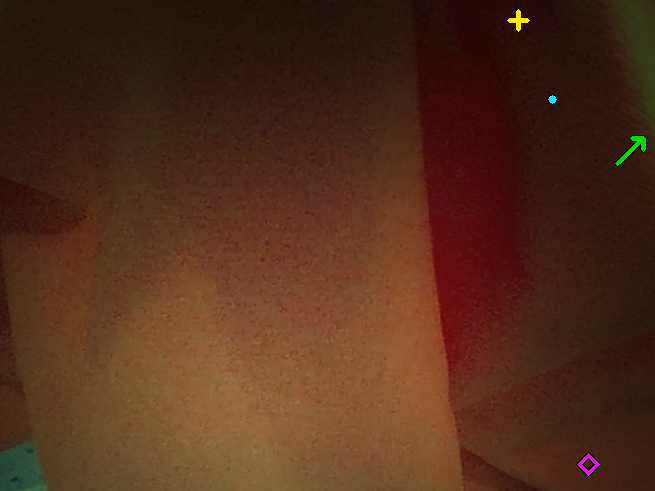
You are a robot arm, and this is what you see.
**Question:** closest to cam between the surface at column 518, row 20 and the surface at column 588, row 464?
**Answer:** the surface at column 518, row 20

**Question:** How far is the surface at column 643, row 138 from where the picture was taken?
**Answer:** 0.073 meters

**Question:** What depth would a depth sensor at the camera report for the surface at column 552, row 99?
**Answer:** 0.074 meters

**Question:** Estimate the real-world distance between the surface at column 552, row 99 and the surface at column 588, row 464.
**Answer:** 0.163 meters

